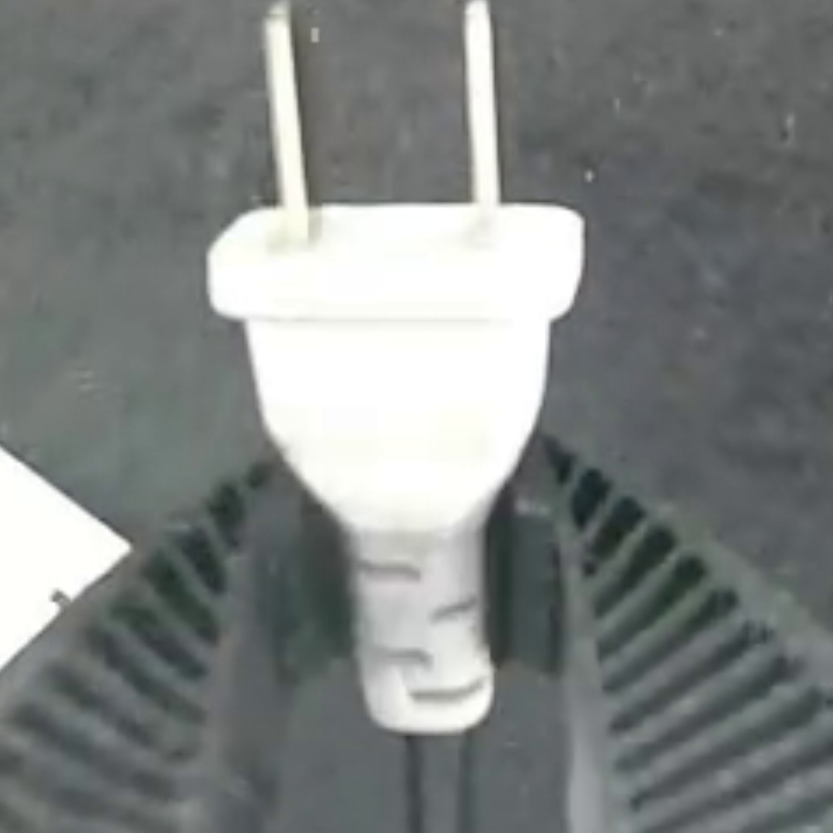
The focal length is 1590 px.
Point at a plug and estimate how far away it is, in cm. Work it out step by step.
Location: (397, 334)
Edges: (240, 323), (544, 387)
Apparent span = √((544 - 240)² + (387 - 323)²) = 311 px
Actual span ≈ 2.3 cm
Depth = focal length · actual span / apparent span = 1590 · 2.3 / 311 = 11.8 cm
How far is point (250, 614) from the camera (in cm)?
10.6
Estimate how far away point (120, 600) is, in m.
0.105
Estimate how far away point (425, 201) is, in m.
0.216
